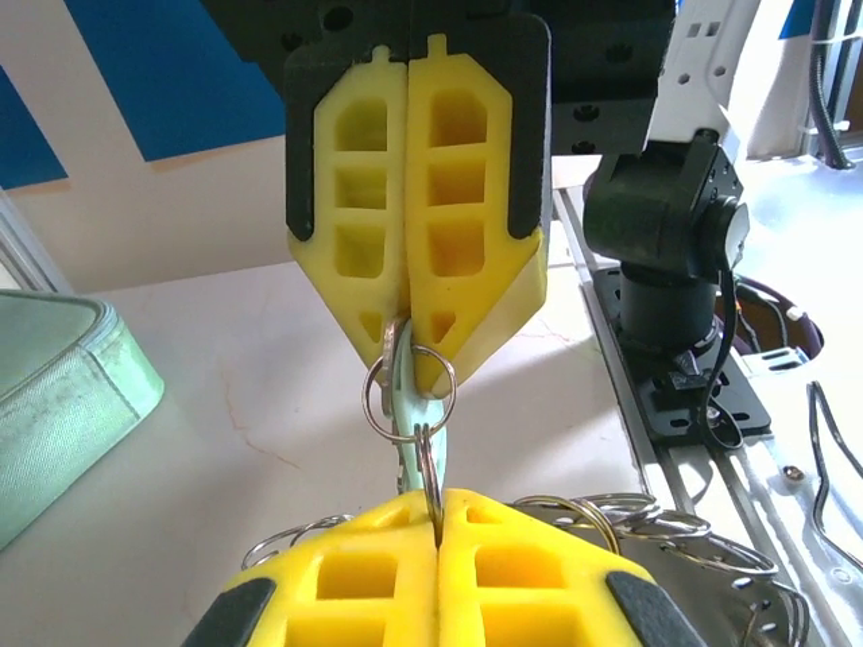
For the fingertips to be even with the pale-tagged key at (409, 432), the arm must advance 12 millimeters.
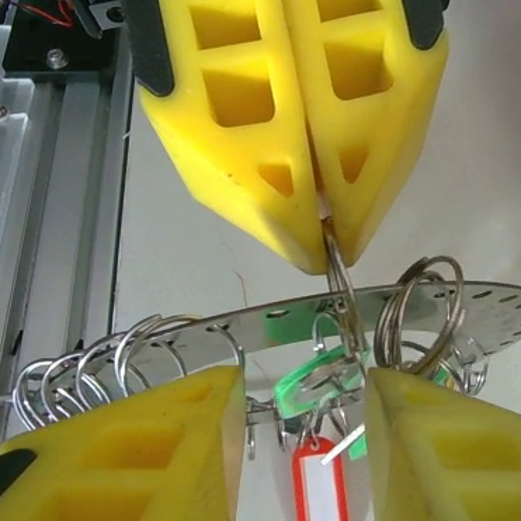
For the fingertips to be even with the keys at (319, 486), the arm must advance 83 millimeters.
